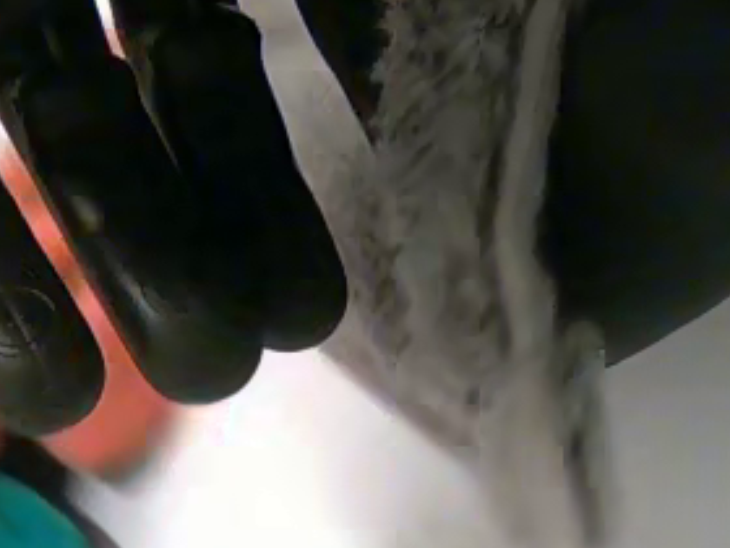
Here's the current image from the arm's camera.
Estimate the distance from the camera to the surface at column 168, row 523.
Somewhere near 32.0 cm.

What's the z-distance of the surface at column 293, row 434 from the camera?
That's 28.7 cm.

The surface at column 624, row 392 and the surface at column 168, row 523: distance?
I'd say 16.8 cm.

Let me know the depth of the surface at column 212, row 408.
The camera is 32.6 cm from the surface at column 212, row 408.

Is it the case that the surface at column 116, row 491 is closer to the camera than the surface at column 624, row 392? True or false?
false

Is the surface at column 376, row 437 more remote from the camera than the surface at column 162, row 538? True or false?
false

Measure how far the surface at column 116, row 491 and the surface at column 212, row 408 are from each other.
My estimate is 5.8 cm.

Let me check the distance from the surface at column 162, row 538 to the surface at column 376, row 437.
Around 10.0 cm, point to point.

